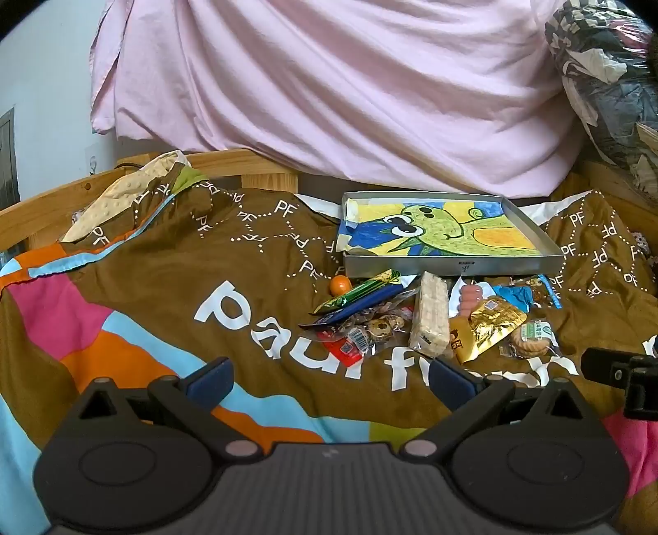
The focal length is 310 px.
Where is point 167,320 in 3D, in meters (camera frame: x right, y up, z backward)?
(-0.148, -0.031, -0.246)

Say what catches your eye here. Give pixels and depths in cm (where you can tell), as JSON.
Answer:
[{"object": "round biscuit pack", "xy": [531, 342], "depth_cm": 27.2}, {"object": "gold pouch", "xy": [487, 325], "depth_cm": 30.9}, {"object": "green stick pack", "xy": [362, 290], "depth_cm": 35.0}, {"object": "pale rice-cracker bar", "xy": [430, 317], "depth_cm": 30.0}, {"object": "pink sheet", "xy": [329, 91], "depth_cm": 47.7}, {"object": "small orange ball", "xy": [340, 285]}]

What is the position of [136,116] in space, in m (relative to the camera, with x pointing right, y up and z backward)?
(-0.413, 0.358, -0.472)

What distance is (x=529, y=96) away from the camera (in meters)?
0.48

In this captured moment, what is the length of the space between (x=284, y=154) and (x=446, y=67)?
0.39m

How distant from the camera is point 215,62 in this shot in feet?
1.55

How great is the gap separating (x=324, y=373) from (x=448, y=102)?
22.79 inches

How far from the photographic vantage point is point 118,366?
0.610ft

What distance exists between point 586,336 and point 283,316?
0.37m

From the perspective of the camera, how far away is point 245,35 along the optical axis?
434 mm

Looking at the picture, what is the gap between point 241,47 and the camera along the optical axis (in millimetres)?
456

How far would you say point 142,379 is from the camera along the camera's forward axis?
0.609 ft

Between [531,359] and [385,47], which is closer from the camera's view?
[531,359]

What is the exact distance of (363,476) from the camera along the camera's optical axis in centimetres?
5.1

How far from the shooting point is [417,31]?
45.8cm

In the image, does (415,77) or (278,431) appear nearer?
(278,431)

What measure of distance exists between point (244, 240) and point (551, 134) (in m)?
0.71

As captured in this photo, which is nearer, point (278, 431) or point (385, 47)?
point (278, 431)
